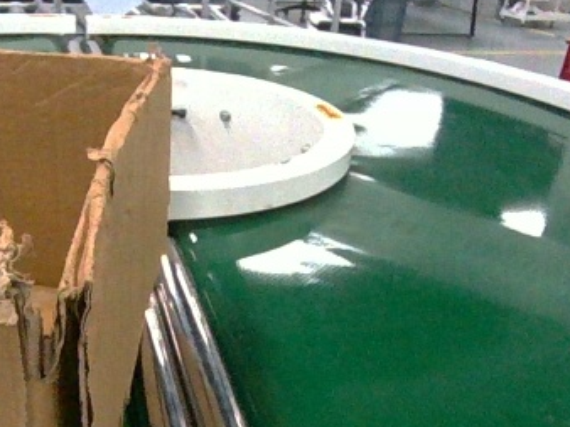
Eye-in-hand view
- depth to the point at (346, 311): 58.6 cm
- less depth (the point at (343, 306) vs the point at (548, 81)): the point at (343, 306)
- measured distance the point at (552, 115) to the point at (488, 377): 84.3 cm
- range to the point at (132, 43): 153.2 cm
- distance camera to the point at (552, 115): 125.4 cm
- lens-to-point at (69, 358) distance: 19.6 cm
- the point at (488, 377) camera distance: 52.3 cm
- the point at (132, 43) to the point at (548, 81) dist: 86.0 cm
